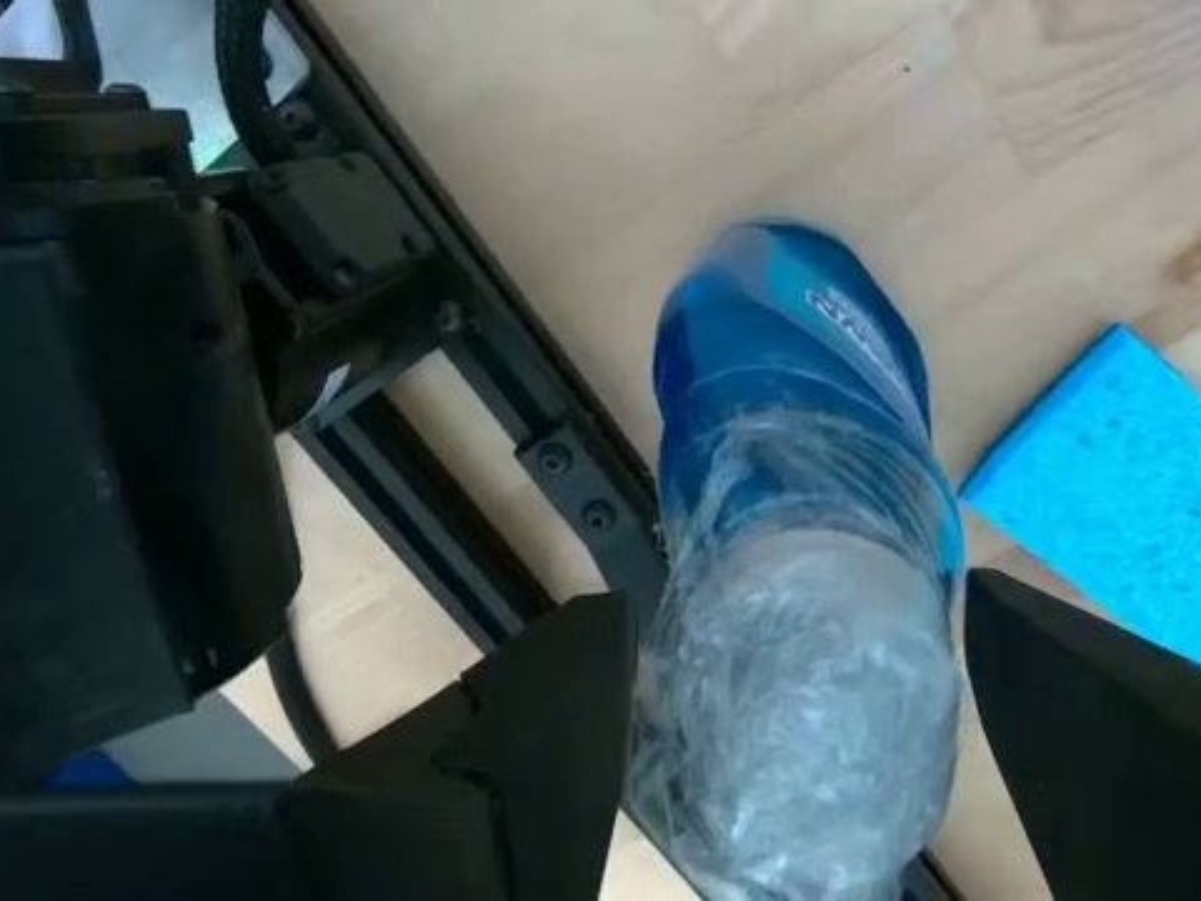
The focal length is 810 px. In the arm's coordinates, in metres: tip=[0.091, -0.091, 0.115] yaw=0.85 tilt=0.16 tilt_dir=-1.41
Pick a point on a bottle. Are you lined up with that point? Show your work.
Bottle: at (804, 589)
Spot straight below the gripper: (792, 601)
Offset right in the image ≈ 0.001 m
Offset up in the image ≈ 0.006 m
Image right, in the arm's axes = (cos(yaw), sin(yaw)) = (cos(0.85), sin(0.85)) = (0.660, 0.751)
Image up, in the arm's axes = (-sin(yaw), cos(yaw)) = (-0.751, 0.660)
Move = offset right * image right + offset up * image up = 0.001 * (0.660, 0.751) + 0.006 * (-0.751, 0.660) = (-0.004, 0.005) m
Goal = tip + move = (0.091, -0.091) + (-0.004, 0.005) = (0.087, -0.086) m
Length of the move = sqrt((-0.004)^2 + 0.005^2) = 0.006 m
Lined up (within 0.02 m)? 0.006 < 0.02, so yes
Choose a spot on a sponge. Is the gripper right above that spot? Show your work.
Sponge: at (1179, 501)
Spot straight below the gripper: (792, 601)
Offset right in the image ≈ 0.104 m
Offset up in the image ≈ -0.042 m (measured in the arm's xy plane; from this camera angle, the point appears above the landing spot)
Image right, in the arm's axes = (cos(yaw), sin(yaw)) = (cos(0.85), sin(0.85)) = (0.660, 0.751)
Image up, in the arm's axes = (-sin(yaw), cos(yaw)) = (-0.751, 0.660)
Move = offset right * image right + offset up * image up = 0.104 * (0.660, 0.751) + (-0.042) * (-0.751, 0.660) = (0.100, 0.050) m
Goal = tip + move = (0.091, -0.091) + (0.100, 0.050) = (0.191, -0.041) m
Length of the move = sqrt(0.100^2 + 0.050^2) = 0.112 m
Lined up (within 0.02 m)? 0.112 >= 0.02, so no
